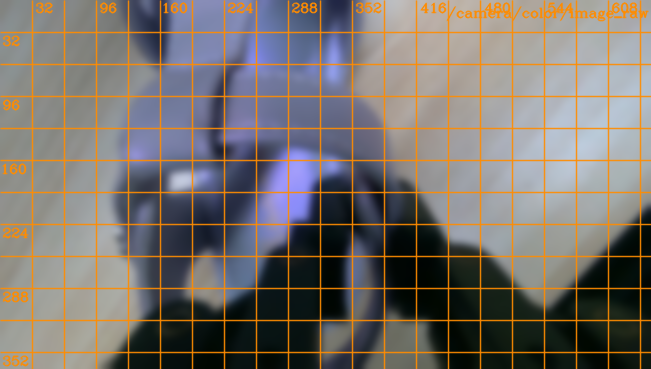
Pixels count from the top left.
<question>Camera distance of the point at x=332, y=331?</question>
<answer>0.133 metres</answer>
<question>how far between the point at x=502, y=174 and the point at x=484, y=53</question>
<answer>0.046 metres</answer>
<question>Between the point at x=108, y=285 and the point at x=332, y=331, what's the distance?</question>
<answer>0.095 metres</answer>
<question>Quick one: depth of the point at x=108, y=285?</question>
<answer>0.138 metres</answer>
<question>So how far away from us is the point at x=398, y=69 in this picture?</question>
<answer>0.120 metres</answer>
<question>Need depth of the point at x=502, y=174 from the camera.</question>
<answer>0.128 metres</answer>
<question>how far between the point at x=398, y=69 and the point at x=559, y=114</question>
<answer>0.063 metres</answer>
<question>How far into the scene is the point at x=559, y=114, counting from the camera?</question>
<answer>0.123 metres</answer>
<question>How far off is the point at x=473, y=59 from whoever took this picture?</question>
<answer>0.119 metres</answer>
